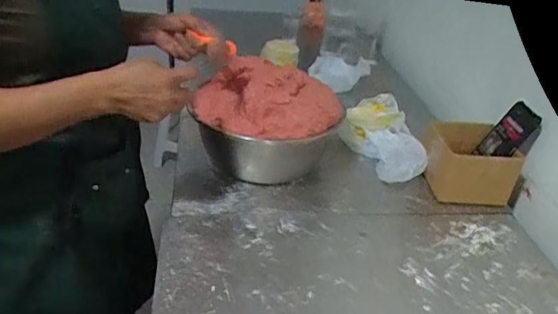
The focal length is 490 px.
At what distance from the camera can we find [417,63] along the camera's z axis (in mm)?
1129

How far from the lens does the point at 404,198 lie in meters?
0.865

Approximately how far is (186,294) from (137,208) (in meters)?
0.206

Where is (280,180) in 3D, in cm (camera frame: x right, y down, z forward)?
(0.3, 4.0, 86.2)

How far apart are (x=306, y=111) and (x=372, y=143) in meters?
0.212

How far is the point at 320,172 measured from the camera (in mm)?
890

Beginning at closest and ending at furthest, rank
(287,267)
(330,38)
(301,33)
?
(287,267)
(330,38)
(301,33)

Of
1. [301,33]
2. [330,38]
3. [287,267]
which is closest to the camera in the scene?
[287,267]

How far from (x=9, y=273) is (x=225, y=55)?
44.6cm

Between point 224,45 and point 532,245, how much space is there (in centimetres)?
57.3

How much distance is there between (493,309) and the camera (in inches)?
26.37

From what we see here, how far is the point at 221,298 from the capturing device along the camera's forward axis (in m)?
0.646

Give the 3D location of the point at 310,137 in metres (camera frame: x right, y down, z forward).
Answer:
(0.051, -0.032, 0.800)

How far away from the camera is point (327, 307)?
647 mm

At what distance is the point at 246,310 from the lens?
0.633 m

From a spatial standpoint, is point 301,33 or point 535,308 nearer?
point 535,308

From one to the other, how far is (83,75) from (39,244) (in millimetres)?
277

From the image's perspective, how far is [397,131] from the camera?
0.935 m

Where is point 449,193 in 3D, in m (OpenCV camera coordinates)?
(0.299, 0.064, 0.862)

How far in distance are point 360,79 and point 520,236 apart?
515mm

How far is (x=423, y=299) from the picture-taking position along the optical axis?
673 millimetres

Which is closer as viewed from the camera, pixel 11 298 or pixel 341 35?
pixel 11 298

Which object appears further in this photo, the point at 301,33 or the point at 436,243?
the point at 301,33
